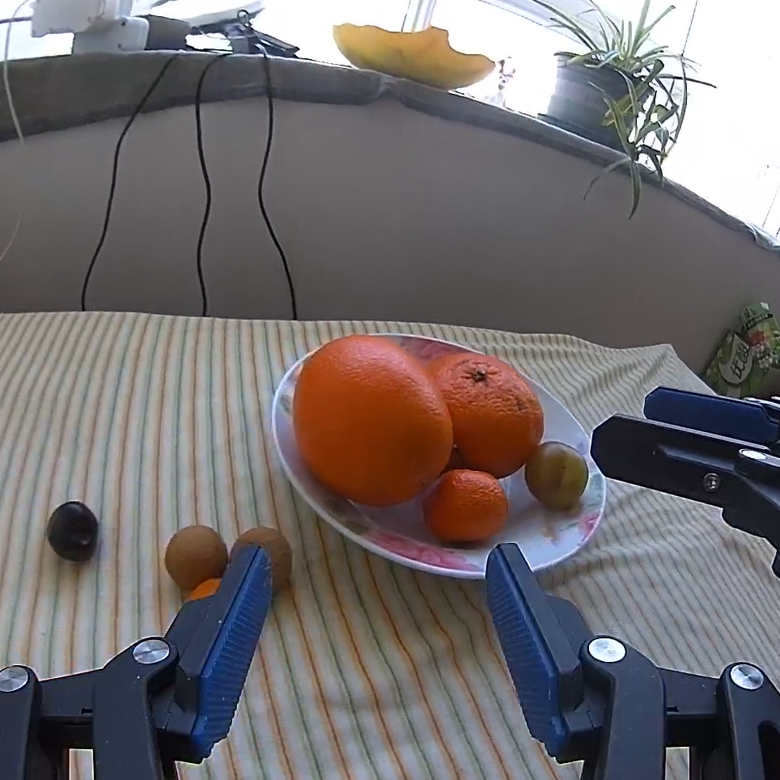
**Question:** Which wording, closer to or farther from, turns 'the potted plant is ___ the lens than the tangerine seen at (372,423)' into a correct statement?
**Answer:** farther from

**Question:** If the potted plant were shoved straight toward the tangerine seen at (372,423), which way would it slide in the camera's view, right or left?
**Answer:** left

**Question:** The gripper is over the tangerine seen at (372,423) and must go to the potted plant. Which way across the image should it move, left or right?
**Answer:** right

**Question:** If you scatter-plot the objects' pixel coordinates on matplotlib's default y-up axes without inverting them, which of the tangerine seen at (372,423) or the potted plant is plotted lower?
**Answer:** the potted plant

